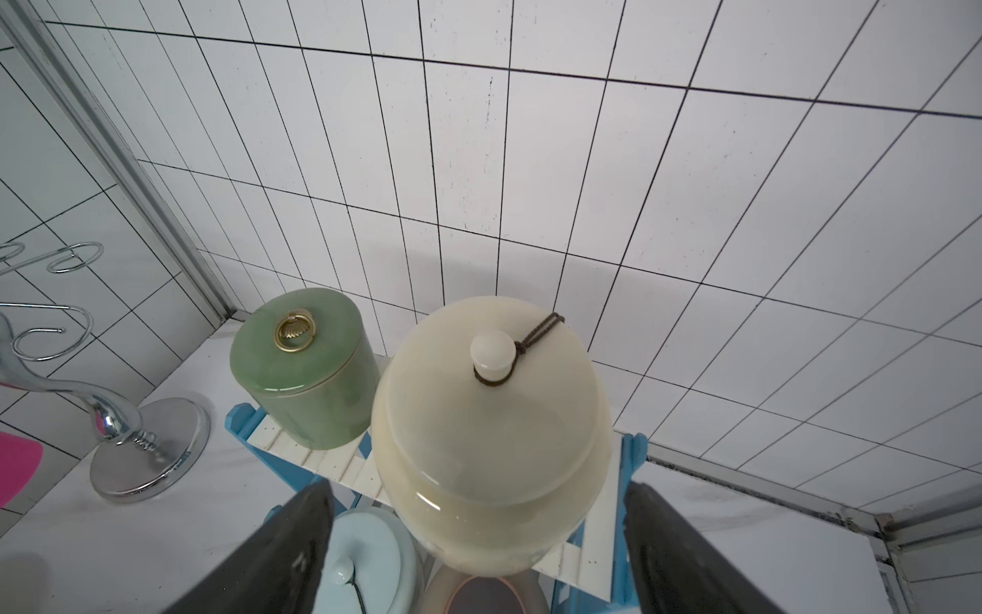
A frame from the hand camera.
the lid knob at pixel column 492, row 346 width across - 1.9 cm.
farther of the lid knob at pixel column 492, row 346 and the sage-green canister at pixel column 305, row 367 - The sage-green canister.
